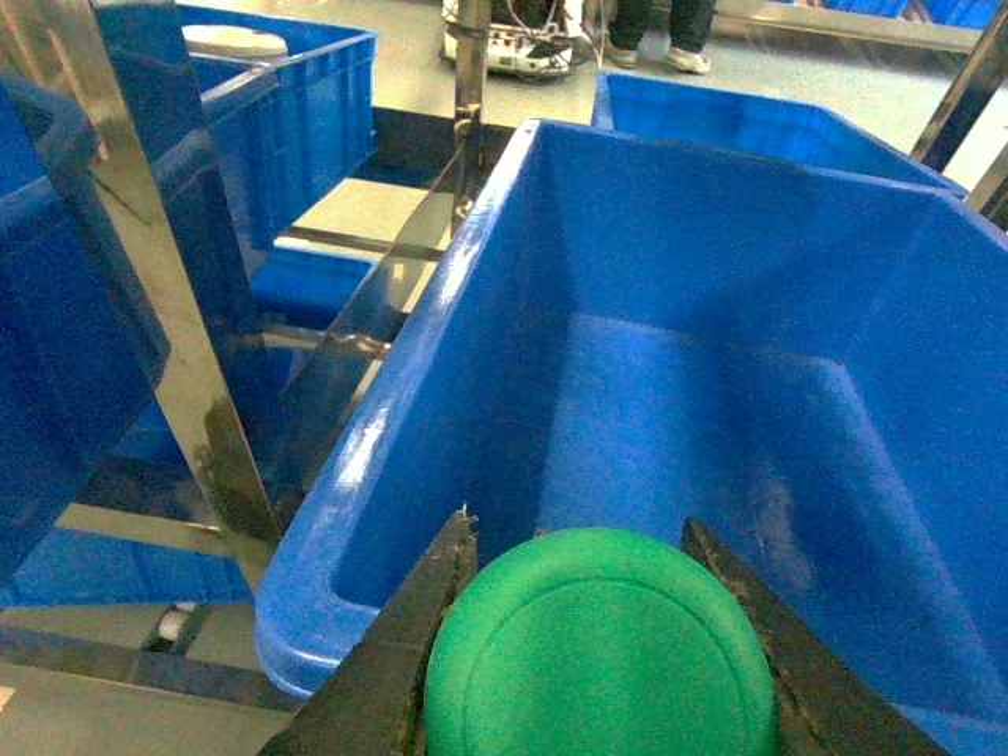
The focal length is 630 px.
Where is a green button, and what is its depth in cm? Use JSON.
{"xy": [597, 655], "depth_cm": 6.7}
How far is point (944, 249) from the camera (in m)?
0.48
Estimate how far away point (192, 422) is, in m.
0.29
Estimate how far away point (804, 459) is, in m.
0.49
